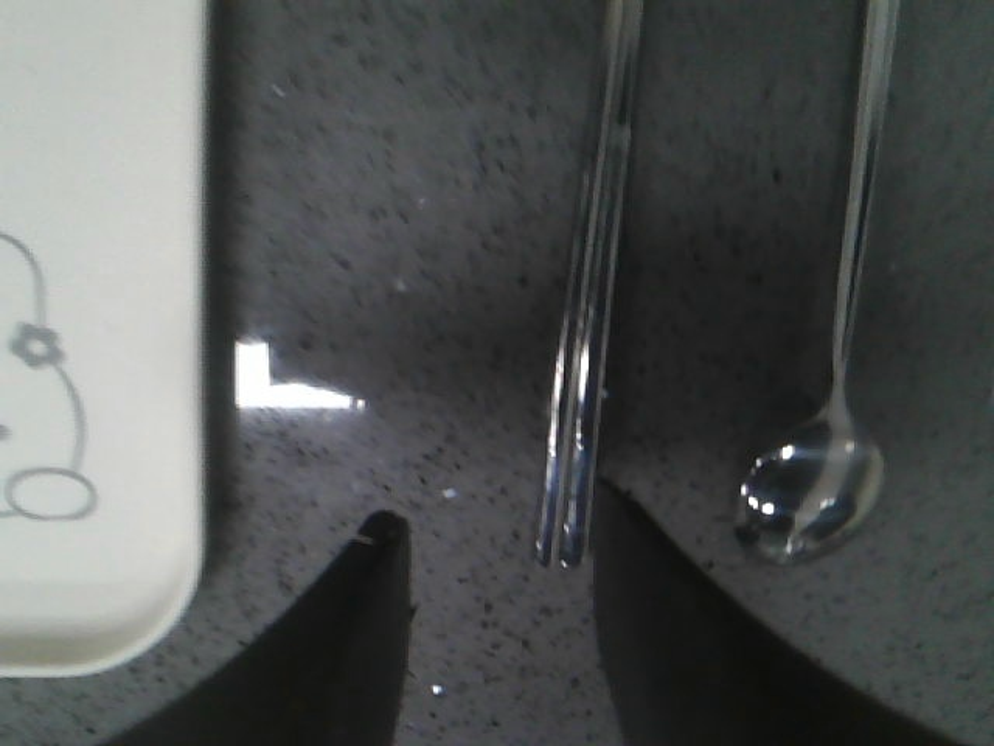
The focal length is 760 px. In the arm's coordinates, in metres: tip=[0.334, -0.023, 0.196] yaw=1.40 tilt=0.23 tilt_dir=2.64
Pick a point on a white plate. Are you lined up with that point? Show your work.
White plate: at (101, 78)
Where the gripper would land: (484, 438)
Offset right in the image ≈ -0.083 m
Offset up in the image ≈ 0.087 m
Image right, in the arm's axes = (cos(yaw), sin(yaw)) = (cos(1.40), sin(1.40)) = (0.170, 0.985)
Image up, in the arm's axes = (-sin(yaw), cos(yaw)) = (-0.985, 0.170)
Move = offset right × image right + offset up × image up = -0.083 × (0.170, 0.985) + 0.087 × (-0.985, 0.170) = (-0.100, -0.067) m
New position = tip + move = (0.334, -0.023) + (-0.100, -0.067) = (0.234, -0.090) m
Length of the move = √((-0.100)² + (-0.067)²) = 0.120 m
Lined up (within 0.02 m)? 0.120 ≥ 0.02, so no
